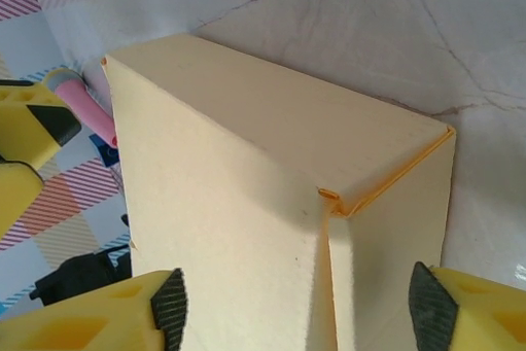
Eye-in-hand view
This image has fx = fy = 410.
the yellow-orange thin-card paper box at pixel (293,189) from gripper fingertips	2.4 centimetres
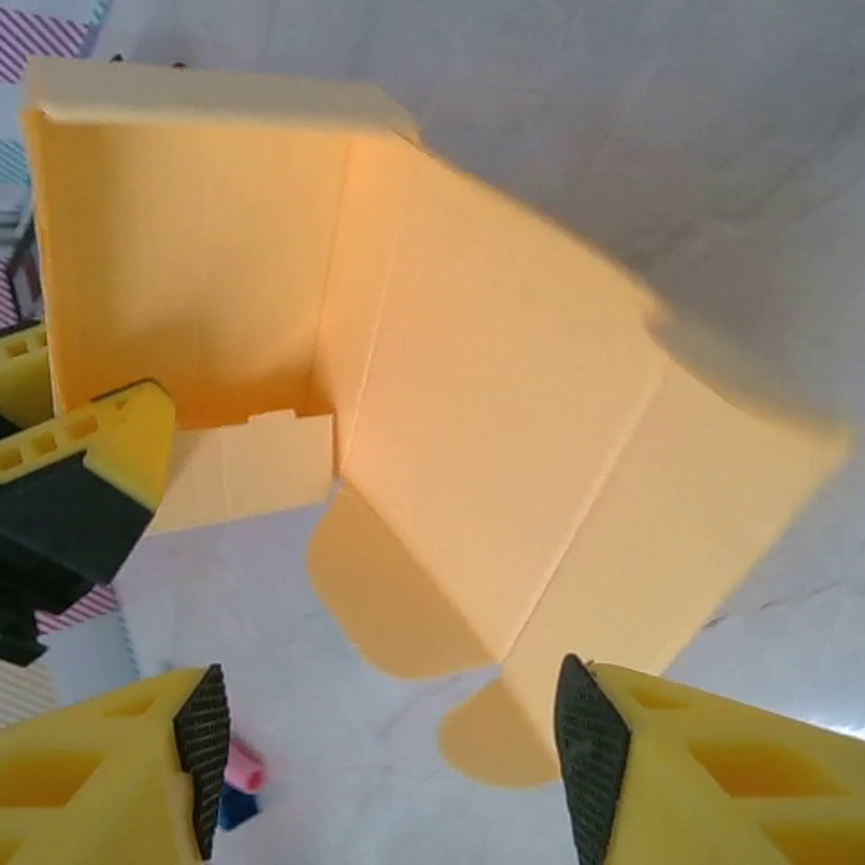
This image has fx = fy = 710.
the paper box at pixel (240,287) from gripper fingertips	17.2 centimetres
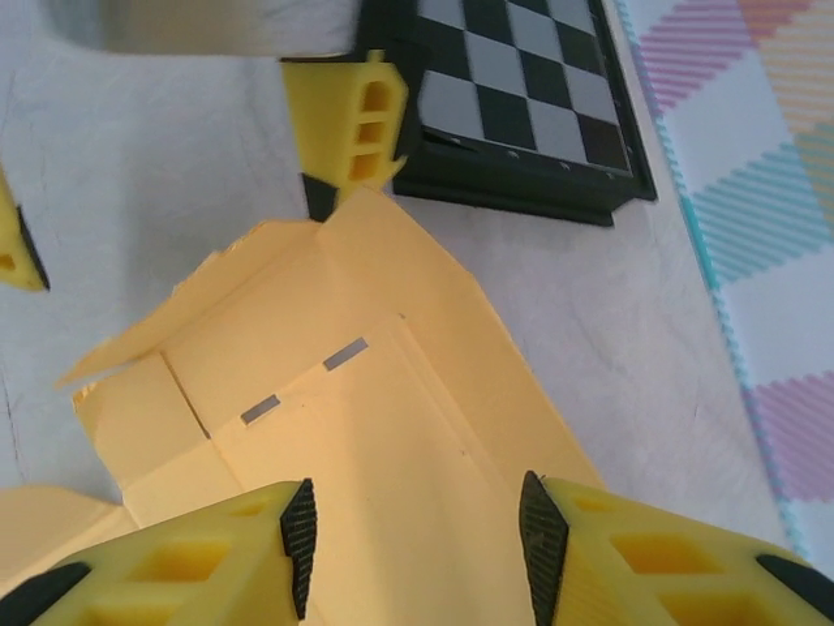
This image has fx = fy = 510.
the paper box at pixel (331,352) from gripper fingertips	11.0 centimetres
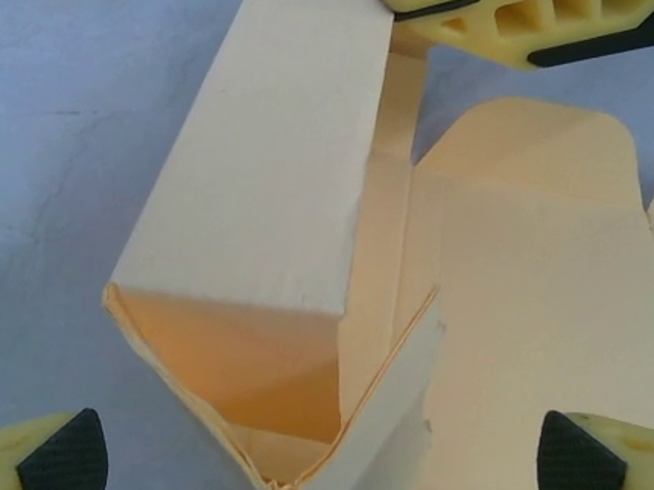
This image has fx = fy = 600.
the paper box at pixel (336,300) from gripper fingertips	2.3 centimetres
